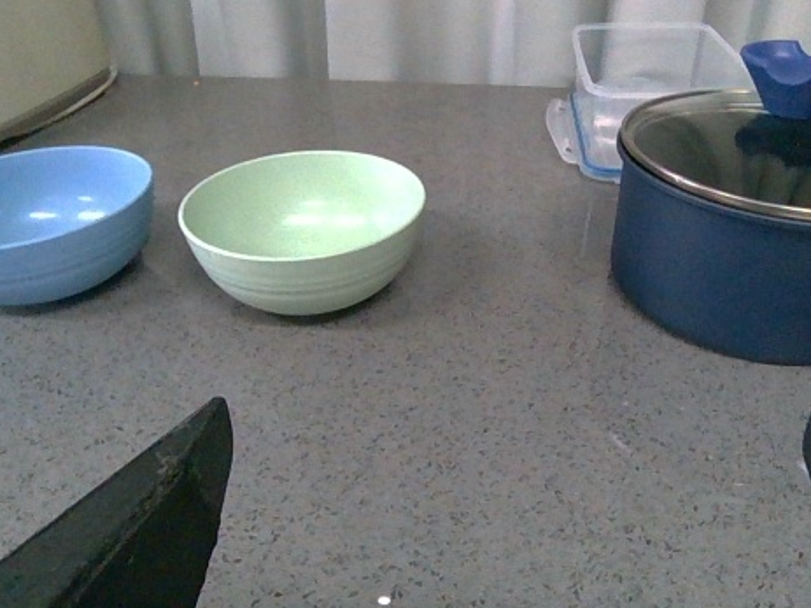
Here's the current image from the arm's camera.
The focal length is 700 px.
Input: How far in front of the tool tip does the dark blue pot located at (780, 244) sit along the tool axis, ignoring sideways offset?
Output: 20.2 cm.
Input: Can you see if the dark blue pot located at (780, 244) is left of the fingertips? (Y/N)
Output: N.
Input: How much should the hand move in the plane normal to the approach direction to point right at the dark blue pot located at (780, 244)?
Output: Right 14.3 cm and down 8.2 cm.
